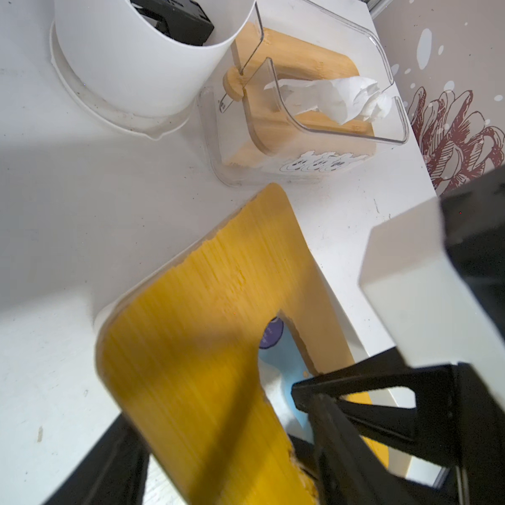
Operator: Looking at the image, is the tissue at (346, 99) situated on the gripper's left or right?
Robot: right
Operator: how far do the fingers have to go forward to get to the tissue at (346, 99)
Measure in centimeters. Number only.
Robot: 15.7
